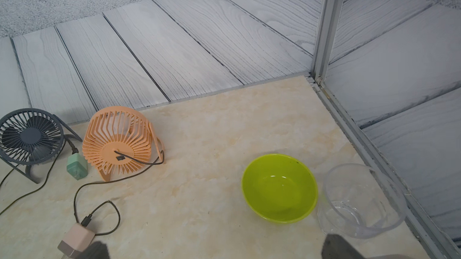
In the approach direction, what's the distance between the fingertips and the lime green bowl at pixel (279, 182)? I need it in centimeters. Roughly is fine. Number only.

22

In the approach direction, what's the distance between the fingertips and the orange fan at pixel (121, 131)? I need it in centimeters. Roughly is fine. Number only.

26

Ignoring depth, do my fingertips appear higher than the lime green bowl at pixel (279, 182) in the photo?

no

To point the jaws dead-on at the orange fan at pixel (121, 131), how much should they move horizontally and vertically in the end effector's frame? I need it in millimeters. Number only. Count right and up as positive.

(-158, -80)

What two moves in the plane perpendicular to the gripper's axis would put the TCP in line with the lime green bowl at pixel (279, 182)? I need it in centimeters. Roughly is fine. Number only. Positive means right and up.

(13, -15)

